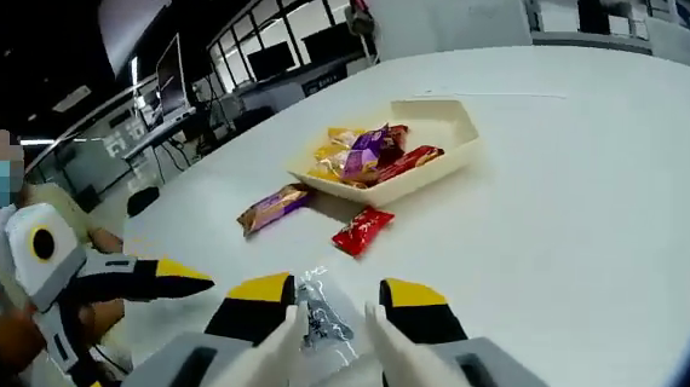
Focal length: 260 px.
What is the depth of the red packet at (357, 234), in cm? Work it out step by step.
True span ≈ 4.2 cm
Edges: (342, 249), (381, 211)
Apparent span = √((381 - 342)² + (249 - 211)²) = 54 px
Depth = focal length × true span / apparent span = 260 × 4.2 / 54 = 20.2 cm
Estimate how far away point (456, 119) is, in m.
0.285
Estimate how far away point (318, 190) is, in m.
0.274
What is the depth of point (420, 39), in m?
2.291
